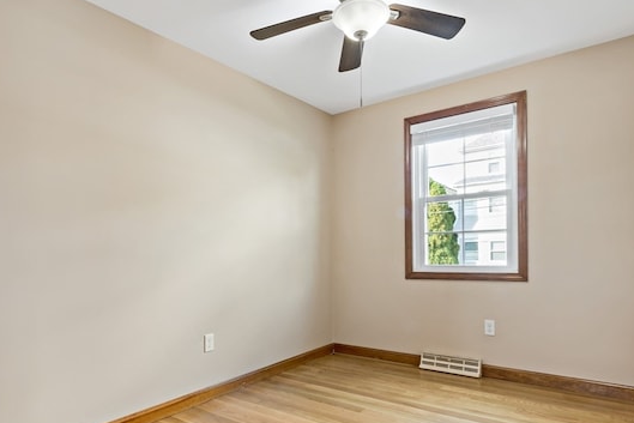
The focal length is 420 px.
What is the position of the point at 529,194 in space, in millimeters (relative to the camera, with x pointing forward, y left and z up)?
(3054, -1544, 119)

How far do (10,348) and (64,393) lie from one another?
1.17 ft

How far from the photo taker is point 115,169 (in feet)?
7.70

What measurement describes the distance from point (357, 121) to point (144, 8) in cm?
218

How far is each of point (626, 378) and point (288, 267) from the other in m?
2.48

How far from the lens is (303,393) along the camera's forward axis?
286cm

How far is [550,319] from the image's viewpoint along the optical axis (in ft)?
9.60

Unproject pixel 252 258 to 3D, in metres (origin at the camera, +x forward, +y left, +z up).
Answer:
(3.20, 0.50, -0.36)

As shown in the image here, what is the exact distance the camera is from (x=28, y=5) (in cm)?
205

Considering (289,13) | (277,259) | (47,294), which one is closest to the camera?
(47,294)

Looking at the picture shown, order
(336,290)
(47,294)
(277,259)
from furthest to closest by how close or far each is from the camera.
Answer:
1. (336,290)
2. (277,259)
3. (47,294)

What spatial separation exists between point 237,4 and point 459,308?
2.67m

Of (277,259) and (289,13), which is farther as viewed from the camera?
(277,259)

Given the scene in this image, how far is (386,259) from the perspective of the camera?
12.3 feet

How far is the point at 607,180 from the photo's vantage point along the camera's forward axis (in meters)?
2.78

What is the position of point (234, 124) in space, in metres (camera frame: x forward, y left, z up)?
(3.13, 0.61, 0.65)

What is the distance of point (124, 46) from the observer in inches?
96.0

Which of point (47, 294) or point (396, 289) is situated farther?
point (396, 289)

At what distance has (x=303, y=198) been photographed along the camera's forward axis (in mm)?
3794

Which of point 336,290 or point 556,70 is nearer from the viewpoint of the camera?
point 556,70

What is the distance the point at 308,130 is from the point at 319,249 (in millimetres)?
1126

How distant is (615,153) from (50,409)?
141 inches

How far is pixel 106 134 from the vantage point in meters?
2.32
